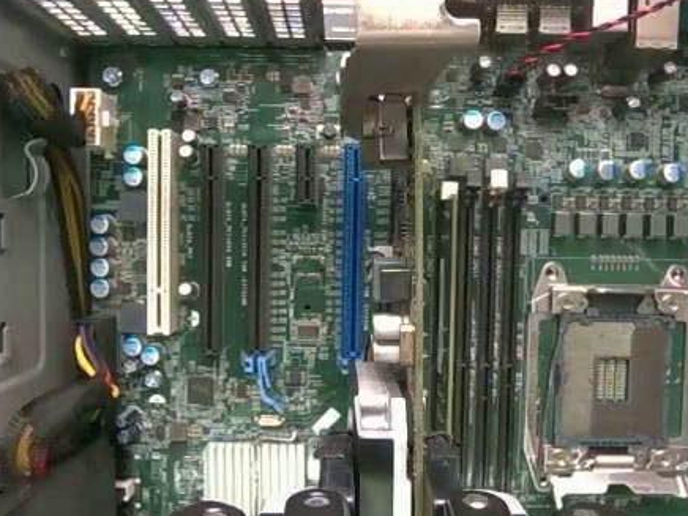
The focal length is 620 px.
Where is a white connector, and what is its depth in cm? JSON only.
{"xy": [161, 228], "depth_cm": 26.0}
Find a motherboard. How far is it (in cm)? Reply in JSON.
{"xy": [578, 191], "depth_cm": 27.3}
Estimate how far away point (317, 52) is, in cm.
26.9
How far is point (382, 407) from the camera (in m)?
0.141
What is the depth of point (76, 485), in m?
0.221
